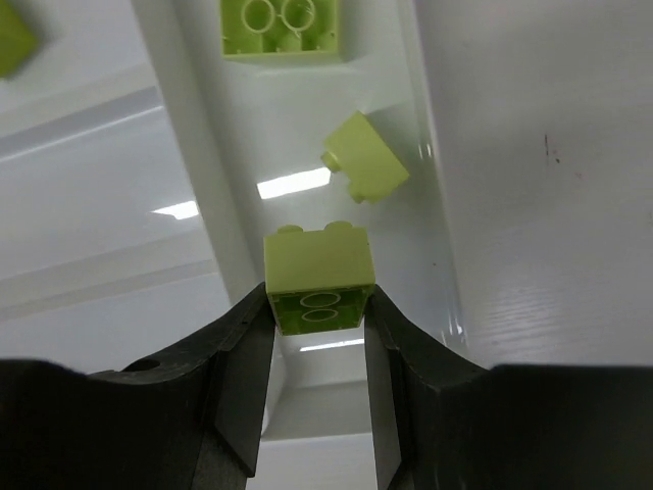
(1) Would you say the green brick near (18, 43) sits to the left of the gripper?
A: No
B: Yes
Solution: B
(2) To bring the green brick near (18, 43) over to the lime green lego near (320, 280), does the robot need to move it down or up in the image?
A: down
B: up
Solution: A
(3) Getting the green brick near (18, 43) to the lime green lego near (320, 280) means moving it which way on screen, right or left?
A: left
B: right
Solution: B
